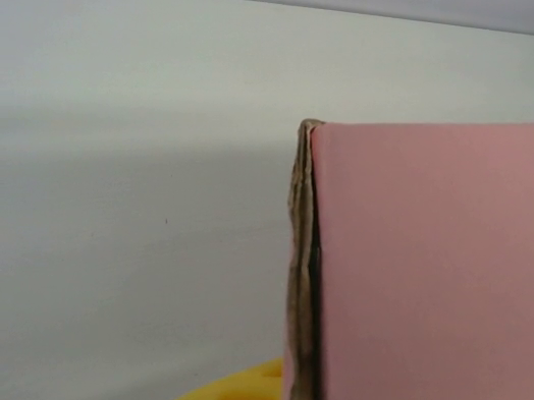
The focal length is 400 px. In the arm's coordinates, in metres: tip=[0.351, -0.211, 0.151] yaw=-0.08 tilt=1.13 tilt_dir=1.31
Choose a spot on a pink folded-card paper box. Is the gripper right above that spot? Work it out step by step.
Pink folded-card paper box: pixel (472, 267)
Where the gripper would land: (331, 373)
Gap right in the image ≈ 0.006 m
Gap up in the image ≈ 0.004 m
Image right, in the arm's axes = (cos(yaw), sin(yaw)) = (cos(-0.08), sin(-0.08)) = (0.997, -0.080)
Image up, in the arm's axes = (-sin(yaw), cos(yaw)) = (0.080, 0.997)
Move = gap right × image right + gap up × image up = 0.006 × (0.997, -0.080) + 0.004 × (0.080, 0.997) = (0.006, 0.004) m
New position = tip + move = (0.351, -0.211) + (0.006, 0.004) = (0.357, -0.207) m
Length of the move = √(0.006² + 0.004²) = 0.007 m
Lined up (within 0.02 m)? 0.007 < 0.02, so yes
